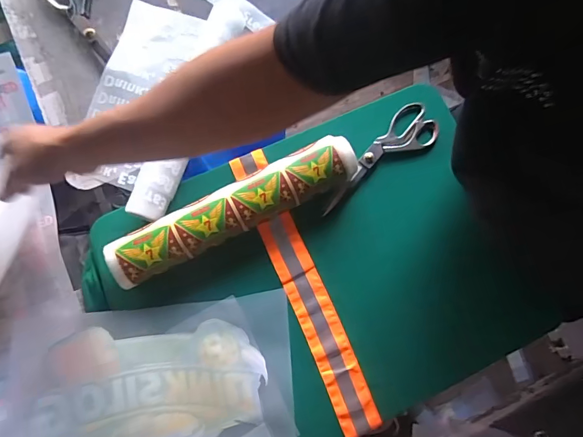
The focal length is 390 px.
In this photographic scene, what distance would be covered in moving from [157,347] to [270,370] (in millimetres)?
149

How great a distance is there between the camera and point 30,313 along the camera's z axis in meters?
0.479

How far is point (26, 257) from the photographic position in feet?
1.695

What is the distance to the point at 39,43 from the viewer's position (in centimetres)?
59.9

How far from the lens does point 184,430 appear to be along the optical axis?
485 millimetres

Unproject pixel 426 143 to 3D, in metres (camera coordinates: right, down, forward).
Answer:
(0.207, -0.115, 0.600)

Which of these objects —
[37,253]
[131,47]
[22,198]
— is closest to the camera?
[22,198]

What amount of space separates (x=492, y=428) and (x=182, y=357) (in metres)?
0.414

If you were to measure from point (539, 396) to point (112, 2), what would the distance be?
0.850 metres

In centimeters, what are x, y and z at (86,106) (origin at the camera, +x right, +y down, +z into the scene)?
(-30.7, -16.7, 59.0)

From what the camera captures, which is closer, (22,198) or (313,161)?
(22,198)

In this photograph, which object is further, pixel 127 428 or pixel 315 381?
pixel 315 381

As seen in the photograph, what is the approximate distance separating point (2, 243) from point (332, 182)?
394mm

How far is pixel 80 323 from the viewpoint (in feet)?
1.562

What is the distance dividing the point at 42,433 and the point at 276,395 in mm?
265

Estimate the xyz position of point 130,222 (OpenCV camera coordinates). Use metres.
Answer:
(-0.223, 0.006, 0.546)

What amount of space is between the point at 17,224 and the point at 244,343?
30.1 centimetres

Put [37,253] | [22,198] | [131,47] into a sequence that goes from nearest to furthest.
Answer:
[22,198]
[37,253]
[131,47]

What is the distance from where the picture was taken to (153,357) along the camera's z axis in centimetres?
50.1

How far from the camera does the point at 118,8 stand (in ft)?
2.044

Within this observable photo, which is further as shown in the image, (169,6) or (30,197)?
(169,6)

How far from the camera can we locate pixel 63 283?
51.3cm

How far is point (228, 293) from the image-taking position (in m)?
0.536
